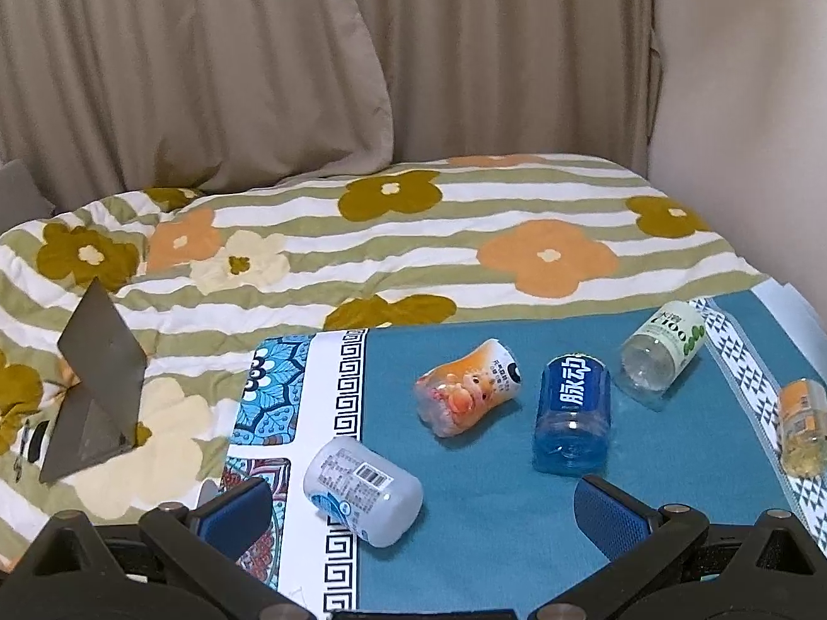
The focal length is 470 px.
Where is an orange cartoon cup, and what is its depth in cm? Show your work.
Pixel: (455, 395)
Edge pixels: (421, 418), (512, 357)
Span in the image = √((512 - 421)² + (418 - 357)²) = 110 px
True span ≈ 9.5 cm
Distance from the camera = focal length × true span / span in the image = 470 × 9.5 / 110 = 40.6 cm
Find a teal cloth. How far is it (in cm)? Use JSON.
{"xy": [493, 537], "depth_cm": 34.7}
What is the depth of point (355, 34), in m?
1.00
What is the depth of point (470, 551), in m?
0.34
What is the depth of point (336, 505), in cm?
32.5
